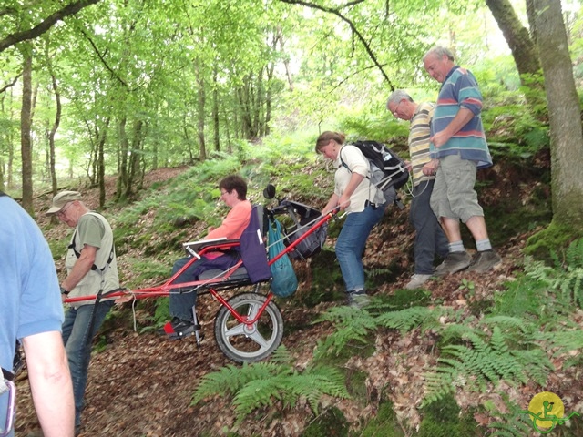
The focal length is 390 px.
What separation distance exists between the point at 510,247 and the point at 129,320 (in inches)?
242

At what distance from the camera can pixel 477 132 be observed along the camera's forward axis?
14.0ft

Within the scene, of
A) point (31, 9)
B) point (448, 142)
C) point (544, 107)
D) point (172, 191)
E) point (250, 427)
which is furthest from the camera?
point (172, 191)

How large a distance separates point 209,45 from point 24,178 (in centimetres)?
745

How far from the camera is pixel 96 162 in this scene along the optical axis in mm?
21125

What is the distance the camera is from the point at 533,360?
296 cm

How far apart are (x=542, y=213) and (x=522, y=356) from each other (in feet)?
8.57

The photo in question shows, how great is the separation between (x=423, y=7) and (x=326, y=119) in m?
3.07

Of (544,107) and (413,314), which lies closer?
(413,314)

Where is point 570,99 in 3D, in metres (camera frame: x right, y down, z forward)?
(2.79, -1.19, 3.93)

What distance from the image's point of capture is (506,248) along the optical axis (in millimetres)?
4773

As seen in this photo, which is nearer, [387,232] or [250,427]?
[250,427]

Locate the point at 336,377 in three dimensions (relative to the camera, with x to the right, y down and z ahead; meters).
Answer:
(0.41, 1.45, 3.59)

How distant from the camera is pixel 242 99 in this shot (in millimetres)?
19891

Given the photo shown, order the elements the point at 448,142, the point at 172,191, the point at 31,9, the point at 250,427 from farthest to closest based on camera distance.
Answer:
the point at 172,191 > the point at 31,9 > the point at 448,142 > the point at 250,427

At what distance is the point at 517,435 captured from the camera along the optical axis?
8.43ft

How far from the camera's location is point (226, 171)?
13.2 m

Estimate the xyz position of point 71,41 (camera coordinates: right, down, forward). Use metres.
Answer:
(-5.41, -4.36, 9.67)

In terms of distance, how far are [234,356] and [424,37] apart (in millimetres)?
6952

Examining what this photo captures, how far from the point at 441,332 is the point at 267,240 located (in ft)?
7.02

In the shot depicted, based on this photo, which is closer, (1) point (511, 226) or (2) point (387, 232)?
(1) point (511, 226)

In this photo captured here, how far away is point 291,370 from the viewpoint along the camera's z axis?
12.9 ft

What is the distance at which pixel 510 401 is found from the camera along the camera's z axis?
2814 millimetres
